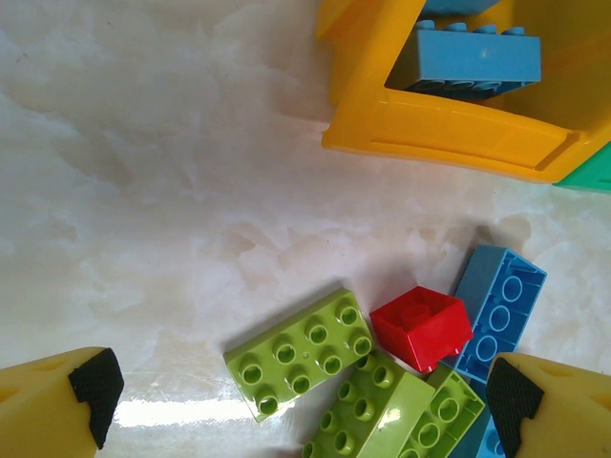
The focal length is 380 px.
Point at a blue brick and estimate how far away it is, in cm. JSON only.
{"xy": [468, 62], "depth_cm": 15.3}
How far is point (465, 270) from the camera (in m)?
0.202
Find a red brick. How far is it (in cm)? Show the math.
Pixel: (422, 327)
Endpoints: (386, 350), (464, 305)
Apparent size = sqrt((464 - 386)^2 + (350 - 305)^2) = 90 px
Physical size ≈ 4.1 cm
Depth = focal length * physical size / apparent size = 380 * 4.1 / 90 = 17.3 cm
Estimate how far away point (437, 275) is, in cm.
19.7
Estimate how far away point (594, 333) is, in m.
0.238
